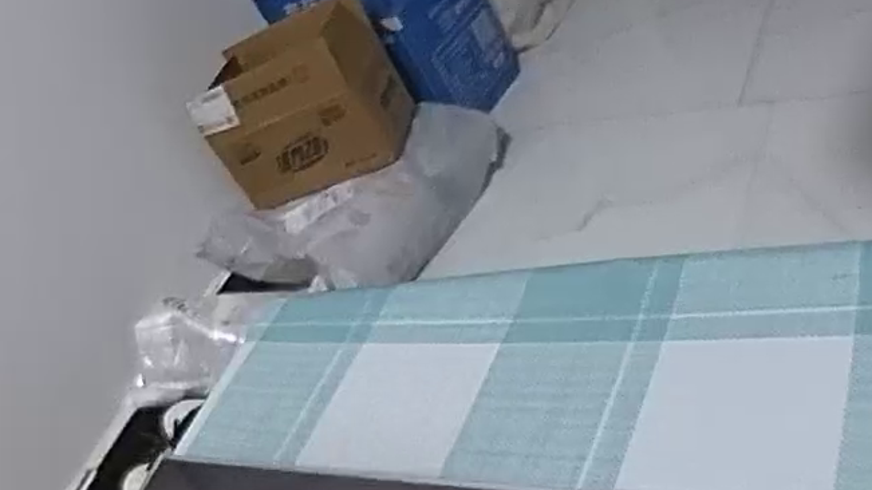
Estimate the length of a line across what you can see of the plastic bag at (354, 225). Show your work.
True size: about 41.9 cm
Opposite edges: (259, 278), (499, 146)
Apparent size = sqrt((499 - 259)^2 + (278 - 146)^2) = 274 px
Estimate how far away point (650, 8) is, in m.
1.483
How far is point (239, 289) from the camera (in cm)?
125.0
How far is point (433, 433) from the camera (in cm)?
31.7
